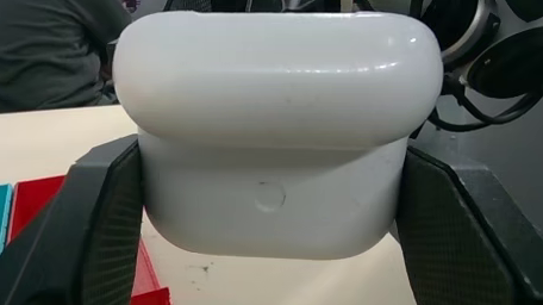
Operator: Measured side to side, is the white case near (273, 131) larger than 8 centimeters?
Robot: No.
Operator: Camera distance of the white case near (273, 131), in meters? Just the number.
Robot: 0.077
